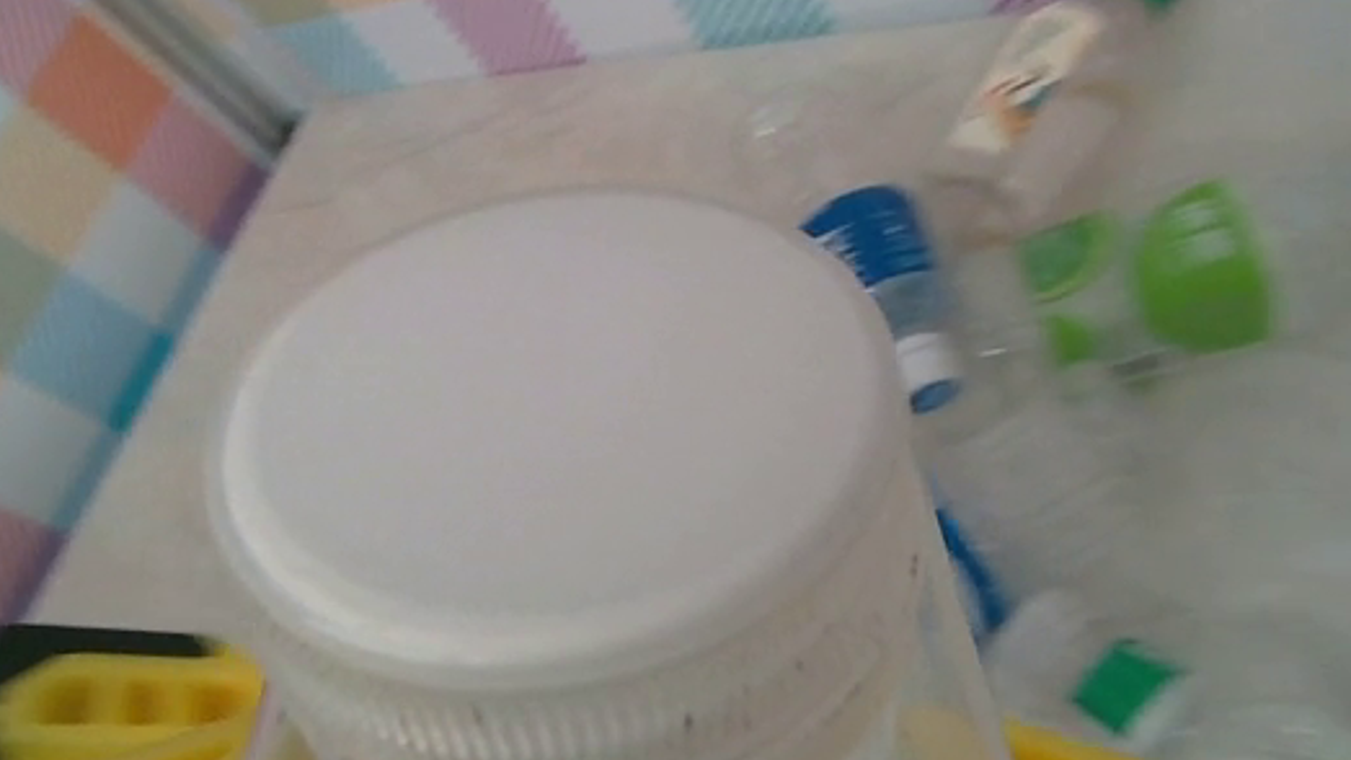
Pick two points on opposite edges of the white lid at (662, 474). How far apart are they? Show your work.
Physical span ≈ 4.7 cm
Edge pixels: (240, 580), (897, 416)
Span in the image = √((897 - 240)² + (580 - 416)²) = 677 px
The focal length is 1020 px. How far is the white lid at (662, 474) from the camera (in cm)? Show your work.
Depth = focal length · physical span / span in the image = 1020 · 4.7 / 677 = 7.1 cm
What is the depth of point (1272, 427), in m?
0.360
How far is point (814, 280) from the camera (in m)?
0.081
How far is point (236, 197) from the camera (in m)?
0.872
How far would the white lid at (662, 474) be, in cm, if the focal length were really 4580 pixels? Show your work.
Depth = focal length · physical span / span in the image = 4580 · 4.7 / 677 = 31.8 cm
